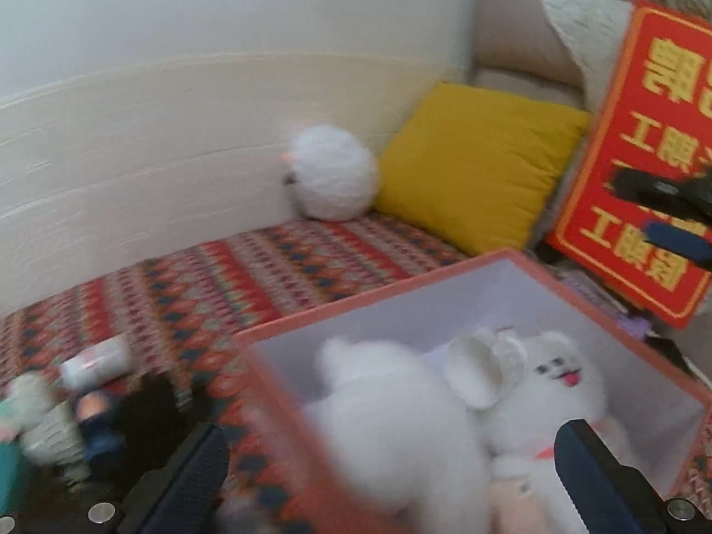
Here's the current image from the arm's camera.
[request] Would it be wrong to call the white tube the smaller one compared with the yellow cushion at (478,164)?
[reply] no
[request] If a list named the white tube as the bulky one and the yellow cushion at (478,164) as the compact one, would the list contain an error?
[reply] yes
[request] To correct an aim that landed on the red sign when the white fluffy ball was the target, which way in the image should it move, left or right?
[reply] left
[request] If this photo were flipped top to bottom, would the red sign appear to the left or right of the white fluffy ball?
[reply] right
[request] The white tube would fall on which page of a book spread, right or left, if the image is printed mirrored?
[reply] right
